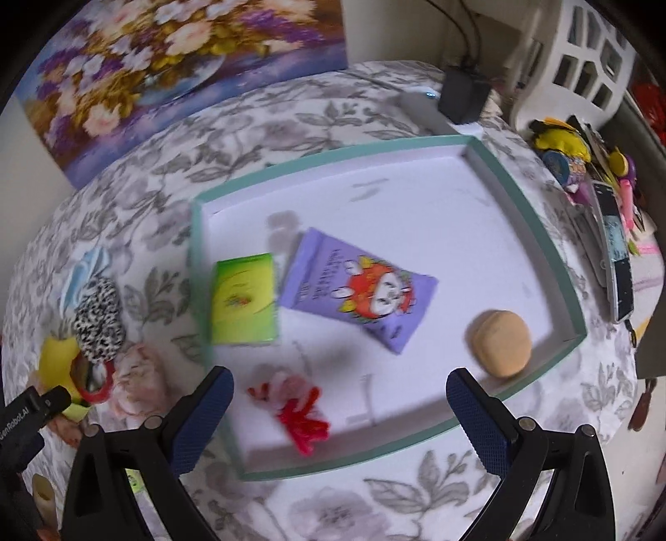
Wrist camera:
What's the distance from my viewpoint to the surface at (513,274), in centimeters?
Approximately 18.9cm
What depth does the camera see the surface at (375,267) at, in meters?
Approximately 0.177m
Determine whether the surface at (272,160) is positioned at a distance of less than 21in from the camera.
Yes
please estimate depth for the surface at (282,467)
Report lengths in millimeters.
Approximately 151mm
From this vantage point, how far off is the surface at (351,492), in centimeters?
Approximately 14.4cm
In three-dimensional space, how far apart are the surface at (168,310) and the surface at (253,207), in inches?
Approximately 4.9in
